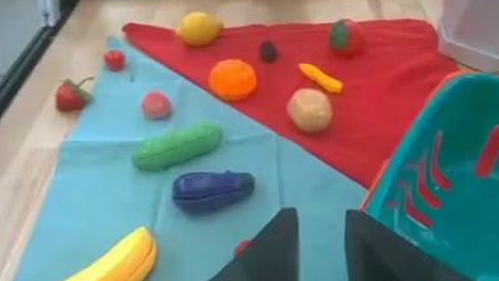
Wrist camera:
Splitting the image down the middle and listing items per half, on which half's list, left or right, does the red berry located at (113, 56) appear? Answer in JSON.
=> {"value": "left"}
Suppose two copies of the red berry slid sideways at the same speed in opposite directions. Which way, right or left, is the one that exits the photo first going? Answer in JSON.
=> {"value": "left"}
